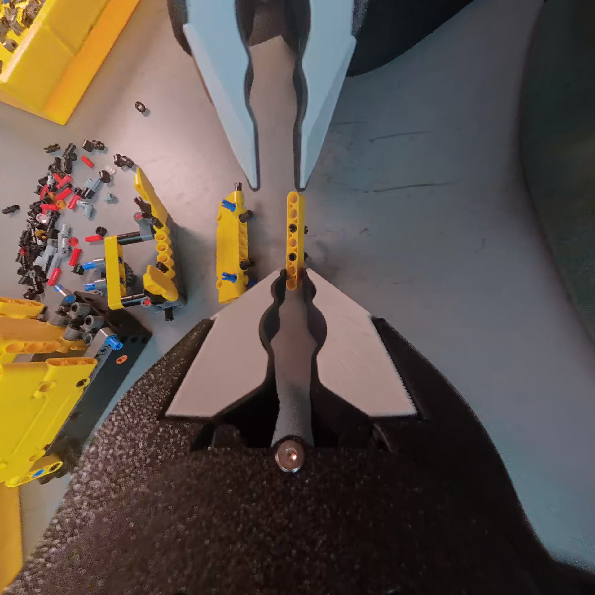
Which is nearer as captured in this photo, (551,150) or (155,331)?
(551,150)

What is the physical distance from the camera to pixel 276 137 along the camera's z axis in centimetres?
18.5

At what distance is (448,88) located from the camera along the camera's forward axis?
156 millimetres

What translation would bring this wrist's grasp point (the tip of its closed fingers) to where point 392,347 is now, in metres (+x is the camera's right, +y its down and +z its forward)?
(0.032, 0.031, -0.069)

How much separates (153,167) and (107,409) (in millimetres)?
195

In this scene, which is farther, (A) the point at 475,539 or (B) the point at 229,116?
(B) the point at 229,116

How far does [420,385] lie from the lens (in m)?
0.072

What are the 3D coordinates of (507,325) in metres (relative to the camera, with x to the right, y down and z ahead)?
(0.104, 0.014, 0.124)

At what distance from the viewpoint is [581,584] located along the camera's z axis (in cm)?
10.0

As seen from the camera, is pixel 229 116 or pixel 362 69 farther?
pixel 362 69

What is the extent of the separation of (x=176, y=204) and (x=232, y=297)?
0.103 metres

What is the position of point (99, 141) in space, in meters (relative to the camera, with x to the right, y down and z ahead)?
(-0.183, -0.144, 0.230)

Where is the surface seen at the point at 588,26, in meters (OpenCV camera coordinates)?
(0.134, -0.125, 0.115)

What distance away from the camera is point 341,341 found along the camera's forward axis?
0.284 ft

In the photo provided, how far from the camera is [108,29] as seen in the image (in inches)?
9.83

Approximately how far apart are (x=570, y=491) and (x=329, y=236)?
0.536ft

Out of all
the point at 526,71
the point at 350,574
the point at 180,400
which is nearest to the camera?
the point at 350,574

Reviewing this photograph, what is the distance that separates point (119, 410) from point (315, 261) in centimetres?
12.2

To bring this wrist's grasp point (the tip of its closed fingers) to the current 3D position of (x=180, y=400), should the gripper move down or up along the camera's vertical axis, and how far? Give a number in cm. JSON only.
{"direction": "down", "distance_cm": 4.2}

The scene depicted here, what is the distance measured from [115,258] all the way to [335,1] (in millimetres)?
185

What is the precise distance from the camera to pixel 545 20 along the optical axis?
139 mm

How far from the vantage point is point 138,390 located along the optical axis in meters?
0.069

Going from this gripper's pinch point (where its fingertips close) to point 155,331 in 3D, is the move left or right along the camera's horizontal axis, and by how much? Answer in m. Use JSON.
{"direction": "left", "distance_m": 0.103}

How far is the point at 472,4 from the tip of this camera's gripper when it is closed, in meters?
0.210

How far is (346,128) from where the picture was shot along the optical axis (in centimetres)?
17.0

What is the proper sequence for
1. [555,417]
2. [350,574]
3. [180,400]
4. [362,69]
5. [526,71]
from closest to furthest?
1. [350,574]
2. [180,400]
3. [555,417]
4. [526,71]
5. [362,69]

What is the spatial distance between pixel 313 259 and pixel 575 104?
14.0 centimetres
